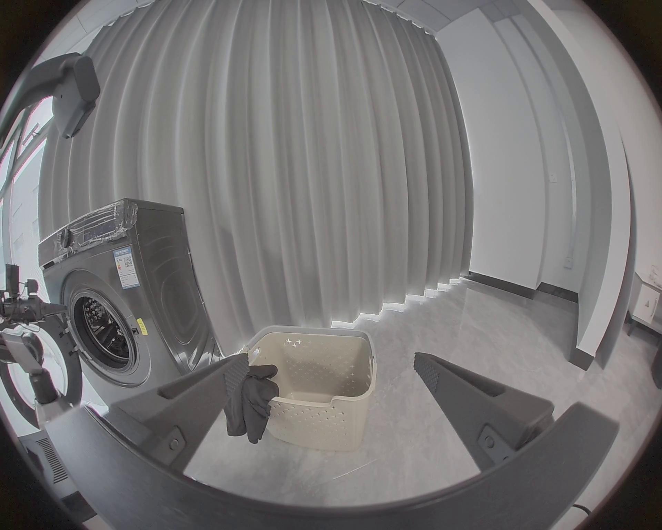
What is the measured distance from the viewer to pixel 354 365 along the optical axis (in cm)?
56.8

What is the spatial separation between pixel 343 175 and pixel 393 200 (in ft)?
1.23

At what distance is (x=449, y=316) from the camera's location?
1075mm

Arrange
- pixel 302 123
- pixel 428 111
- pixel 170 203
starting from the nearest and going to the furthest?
pixel 170 203, pixel 302 123, pixel 428 111

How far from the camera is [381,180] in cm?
98.4

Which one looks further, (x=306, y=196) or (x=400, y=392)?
(x=306, y=196)

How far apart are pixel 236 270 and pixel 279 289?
0.819 ft

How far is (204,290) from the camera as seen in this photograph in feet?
2.47

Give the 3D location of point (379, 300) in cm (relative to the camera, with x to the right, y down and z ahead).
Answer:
(31.8, 23.4, 116.2)

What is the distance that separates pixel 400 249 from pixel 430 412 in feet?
3.07

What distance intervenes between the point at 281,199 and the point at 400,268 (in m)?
0.88

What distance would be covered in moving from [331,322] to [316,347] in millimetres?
546

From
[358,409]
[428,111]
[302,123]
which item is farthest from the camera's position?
[428,111]

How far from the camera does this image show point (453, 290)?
142.9 centimetres

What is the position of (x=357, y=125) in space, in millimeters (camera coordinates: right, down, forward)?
(146, -807, 869)

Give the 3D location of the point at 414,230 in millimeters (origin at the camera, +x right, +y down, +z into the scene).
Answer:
(591, -243, 1193)

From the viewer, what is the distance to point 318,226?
2.974 ft

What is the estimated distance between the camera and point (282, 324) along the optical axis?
100.2 cm

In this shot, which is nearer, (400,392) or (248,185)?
(400,392)

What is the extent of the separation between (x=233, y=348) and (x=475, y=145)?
2485mm

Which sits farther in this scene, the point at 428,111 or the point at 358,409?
the point at 428,111

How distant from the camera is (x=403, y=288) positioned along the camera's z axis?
48.67 inches

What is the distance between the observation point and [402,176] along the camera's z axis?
102.2 centimetres
